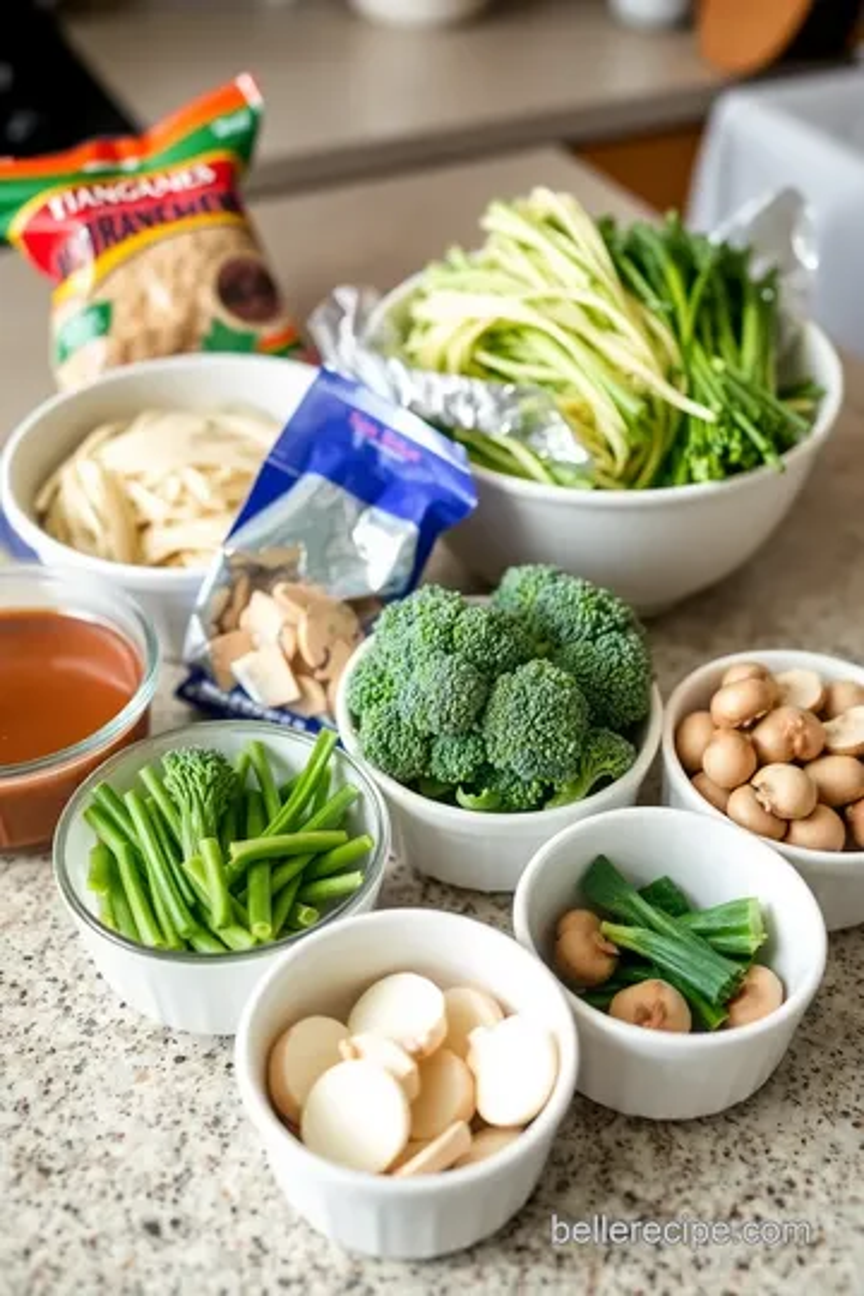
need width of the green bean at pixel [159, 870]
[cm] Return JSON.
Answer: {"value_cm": 0.8}
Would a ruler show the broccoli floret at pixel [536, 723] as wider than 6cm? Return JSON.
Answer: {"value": false}
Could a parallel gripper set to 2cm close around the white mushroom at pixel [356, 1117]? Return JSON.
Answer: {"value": false}
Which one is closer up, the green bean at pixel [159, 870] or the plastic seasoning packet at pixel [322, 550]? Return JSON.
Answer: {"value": "green bean"}
